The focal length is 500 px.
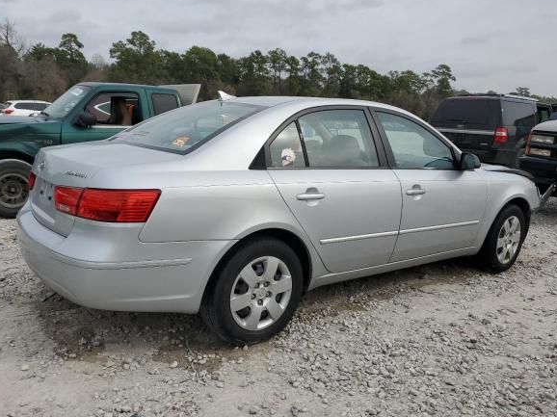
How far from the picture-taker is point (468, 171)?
15.0 feet

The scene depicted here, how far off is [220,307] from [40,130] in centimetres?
487

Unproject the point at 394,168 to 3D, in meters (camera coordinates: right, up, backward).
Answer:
(0.90, 0.31, -3.93)

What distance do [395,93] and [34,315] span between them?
63018 millimetres

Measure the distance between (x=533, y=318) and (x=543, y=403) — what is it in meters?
1.33

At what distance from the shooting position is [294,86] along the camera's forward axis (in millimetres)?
70219

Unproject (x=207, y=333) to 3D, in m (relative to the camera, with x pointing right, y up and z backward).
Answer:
(-0.48, -0.85, -3.38)

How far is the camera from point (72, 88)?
7.39 metres

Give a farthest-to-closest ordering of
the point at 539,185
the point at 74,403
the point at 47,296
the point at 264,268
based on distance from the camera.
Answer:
the point at 539,185, the point at 47,296, the point at 264,268, the point at 74,403

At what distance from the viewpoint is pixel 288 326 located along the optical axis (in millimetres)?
3555

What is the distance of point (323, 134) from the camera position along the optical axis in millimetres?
3606

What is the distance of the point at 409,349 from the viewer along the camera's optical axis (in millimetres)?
3334

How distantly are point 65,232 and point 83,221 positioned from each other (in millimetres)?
225

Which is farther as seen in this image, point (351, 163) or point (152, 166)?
point (351, 163)

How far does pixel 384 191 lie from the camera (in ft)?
12.3

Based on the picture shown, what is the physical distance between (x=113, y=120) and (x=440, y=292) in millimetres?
4991

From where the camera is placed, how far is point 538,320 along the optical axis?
13.0ft

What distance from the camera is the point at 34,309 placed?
11.8 feet

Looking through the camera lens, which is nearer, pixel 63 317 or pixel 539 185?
pixel 63 317

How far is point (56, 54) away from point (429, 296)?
81805 millimetres

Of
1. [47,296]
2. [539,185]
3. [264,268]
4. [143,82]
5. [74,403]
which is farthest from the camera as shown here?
[143,82]

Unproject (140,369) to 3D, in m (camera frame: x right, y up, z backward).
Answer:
(-0.81, -0.95, -2.92)
